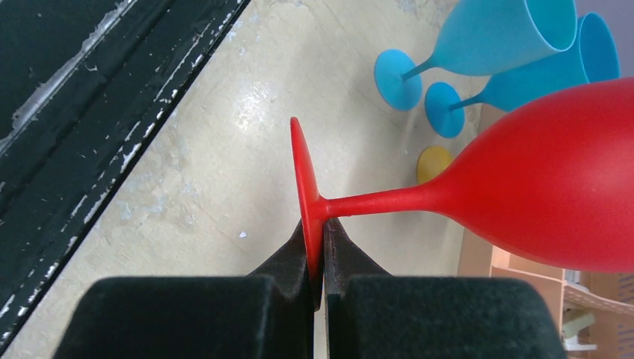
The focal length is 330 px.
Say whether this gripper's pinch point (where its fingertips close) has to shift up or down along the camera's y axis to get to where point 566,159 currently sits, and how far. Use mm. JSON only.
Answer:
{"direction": "up", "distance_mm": 24}

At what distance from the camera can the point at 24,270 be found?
0.652ft

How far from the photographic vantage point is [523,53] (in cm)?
24.7

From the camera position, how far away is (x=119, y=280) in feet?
0.112

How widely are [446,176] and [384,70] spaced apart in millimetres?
277

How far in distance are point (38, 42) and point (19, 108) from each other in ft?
0.152

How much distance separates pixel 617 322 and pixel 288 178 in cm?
55.3

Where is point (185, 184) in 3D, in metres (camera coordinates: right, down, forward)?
(-0.108, 0.000, 0.255)

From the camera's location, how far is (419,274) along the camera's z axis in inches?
14.58

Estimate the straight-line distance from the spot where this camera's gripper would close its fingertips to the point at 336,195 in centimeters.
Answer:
17.6

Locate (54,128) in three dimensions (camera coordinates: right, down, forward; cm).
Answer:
(-17.8, -3.7, 21.2)

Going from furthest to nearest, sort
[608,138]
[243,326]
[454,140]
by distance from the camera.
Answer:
1. [454,140]
2. [608,138]
3. [243,326]

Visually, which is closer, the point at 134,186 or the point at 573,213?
the point at 573,213

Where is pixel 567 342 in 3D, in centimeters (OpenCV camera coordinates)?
(35.0, 22.6, 45.8)

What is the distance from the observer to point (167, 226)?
0.245 m

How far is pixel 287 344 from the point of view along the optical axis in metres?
0.052

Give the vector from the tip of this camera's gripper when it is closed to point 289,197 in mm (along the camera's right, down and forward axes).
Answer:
(-29, -3, 149)

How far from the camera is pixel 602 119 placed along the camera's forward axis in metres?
0.106

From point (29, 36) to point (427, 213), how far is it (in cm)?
38.4

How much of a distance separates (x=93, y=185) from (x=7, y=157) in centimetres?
4.6

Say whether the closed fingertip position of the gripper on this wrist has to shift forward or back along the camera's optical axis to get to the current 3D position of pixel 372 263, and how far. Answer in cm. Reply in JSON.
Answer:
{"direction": "back", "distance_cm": 6.2}

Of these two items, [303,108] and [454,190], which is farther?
[303,108]

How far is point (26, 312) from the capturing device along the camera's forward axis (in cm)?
19.9

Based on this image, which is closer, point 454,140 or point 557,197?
point 557,197

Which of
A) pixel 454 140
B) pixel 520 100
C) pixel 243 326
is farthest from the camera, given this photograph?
pixel 454 140

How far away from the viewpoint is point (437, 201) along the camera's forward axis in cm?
12.8

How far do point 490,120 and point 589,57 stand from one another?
0.140m
